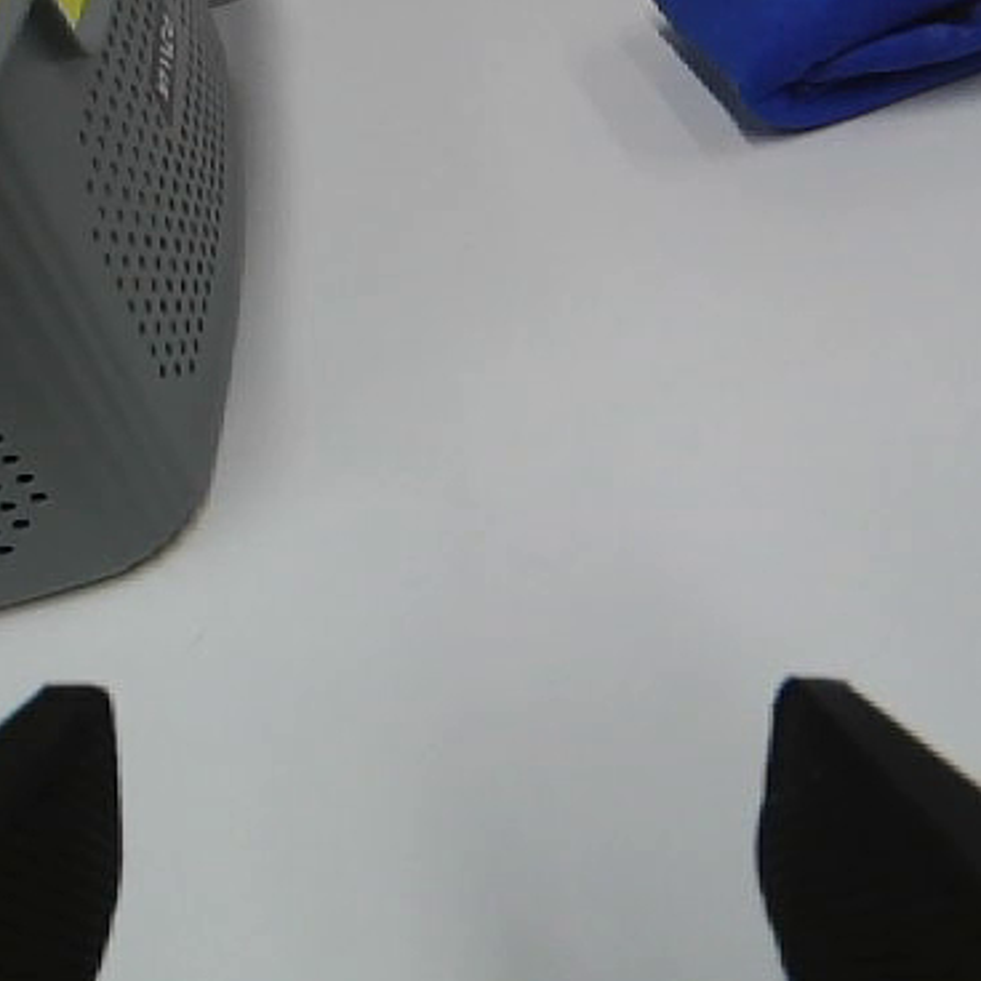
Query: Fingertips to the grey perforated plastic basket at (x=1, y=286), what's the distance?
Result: approx. 27.0 centimeters
